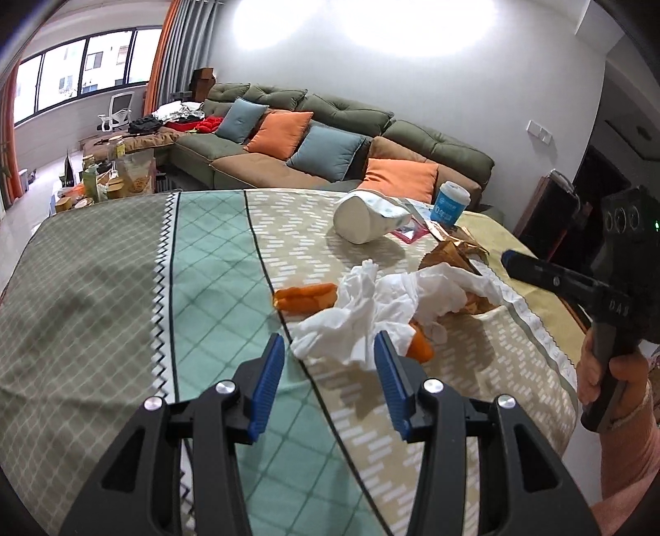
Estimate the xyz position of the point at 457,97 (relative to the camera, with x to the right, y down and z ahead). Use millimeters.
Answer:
(828, -1162, 1216)

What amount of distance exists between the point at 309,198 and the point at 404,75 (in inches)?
68.21

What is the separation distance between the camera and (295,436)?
4.67 inches

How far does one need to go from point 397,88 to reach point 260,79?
1509mm

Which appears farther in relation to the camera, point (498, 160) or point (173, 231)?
point (498, 160)

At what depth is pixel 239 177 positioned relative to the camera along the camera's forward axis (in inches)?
49.96

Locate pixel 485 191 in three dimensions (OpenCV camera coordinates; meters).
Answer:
(1.012, -0.546, 1.381)

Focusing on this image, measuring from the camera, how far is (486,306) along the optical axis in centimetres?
21.0

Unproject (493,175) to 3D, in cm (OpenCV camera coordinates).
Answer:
(105.3, -64.0, 130.9)

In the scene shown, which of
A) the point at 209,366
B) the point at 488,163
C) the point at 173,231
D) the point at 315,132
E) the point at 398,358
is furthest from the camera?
the point at 315,132

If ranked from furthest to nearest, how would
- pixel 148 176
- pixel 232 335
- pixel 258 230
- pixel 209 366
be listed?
pixel 148 176 > pixel 258 230 > pixel 232 335 > pixel 209 366

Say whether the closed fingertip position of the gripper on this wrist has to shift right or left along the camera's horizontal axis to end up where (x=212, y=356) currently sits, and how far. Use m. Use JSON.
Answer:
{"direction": "left", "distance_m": 0.074}

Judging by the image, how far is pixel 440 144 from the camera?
1.245 m

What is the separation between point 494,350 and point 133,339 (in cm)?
30.8

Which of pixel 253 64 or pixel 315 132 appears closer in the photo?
pixel 315 132

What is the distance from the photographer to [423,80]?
1.278 m

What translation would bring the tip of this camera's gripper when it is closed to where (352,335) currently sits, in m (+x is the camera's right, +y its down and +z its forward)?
(0.013, 0.002, 0.023)

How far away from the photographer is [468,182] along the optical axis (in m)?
1.142

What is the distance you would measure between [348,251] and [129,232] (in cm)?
23.3

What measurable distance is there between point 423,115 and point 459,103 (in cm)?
27.7

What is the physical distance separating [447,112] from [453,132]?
0.489ft

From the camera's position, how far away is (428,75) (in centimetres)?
123.8

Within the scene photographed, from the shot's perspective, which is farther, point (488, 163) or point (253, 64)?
point (253, 64)

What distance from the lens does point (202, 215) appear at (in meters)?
0.243

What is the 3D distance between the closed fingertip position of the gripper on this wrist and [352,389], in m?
0.045

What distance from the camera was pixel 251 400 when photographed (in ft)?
0.236

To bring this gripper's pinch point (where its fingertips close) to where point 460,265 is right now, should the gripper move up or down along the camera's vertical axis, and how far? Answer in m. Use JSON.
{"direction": "up", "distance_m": 0.042}
